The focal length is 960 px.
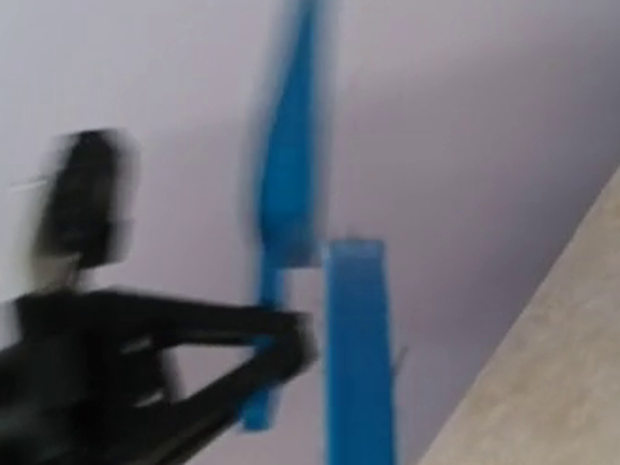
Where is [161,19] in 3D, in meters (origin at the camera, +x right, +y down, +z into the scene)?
(-0.096, -0.139, 0.622)

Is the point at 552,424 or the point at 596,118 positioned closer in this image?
the point at 552,424

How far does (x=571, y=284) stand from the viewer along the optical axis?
2.039 ft

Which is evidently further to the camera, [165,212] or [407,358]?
[407,358]

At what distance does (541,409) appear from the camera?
562mm

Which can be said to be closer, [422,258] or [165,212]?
[165,212]

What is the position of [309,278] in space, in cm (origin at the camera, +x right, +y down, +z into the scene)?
(-0.1, 3.2, 66.5)

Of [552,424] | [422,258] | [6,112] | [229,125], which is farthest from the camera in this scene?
[422,258]

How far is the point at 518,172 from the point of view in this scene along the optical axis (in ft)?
2.326

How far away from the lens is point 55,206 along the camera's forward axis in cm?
38.8

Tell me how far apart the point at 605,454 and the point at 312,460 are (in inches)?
9.92

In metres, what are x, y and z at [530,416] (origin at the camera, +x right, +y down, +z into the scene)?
(0.134, 0.111, 0.568)

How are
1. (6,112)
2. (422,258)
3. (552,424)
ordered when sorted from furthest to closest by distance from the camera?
(422,258), (6,112), (552,424)

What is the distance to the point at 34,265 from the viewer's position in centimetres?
38.0

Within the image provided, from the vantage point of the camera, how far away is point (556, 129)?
71.5 centimetres

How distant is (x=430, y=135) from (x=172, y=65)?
0.188 metres

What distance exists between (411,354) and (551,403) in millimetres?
155

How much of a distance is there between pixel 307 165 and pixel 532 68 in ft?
1.305

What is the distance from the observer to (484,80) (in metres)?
0.694

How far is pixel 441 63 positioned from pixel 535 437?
27.9 centimetres

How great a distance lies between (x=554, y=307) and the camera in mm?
620

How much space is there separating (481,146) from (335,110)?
11.4cm

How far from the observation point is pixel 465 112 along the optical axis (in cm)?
69.2
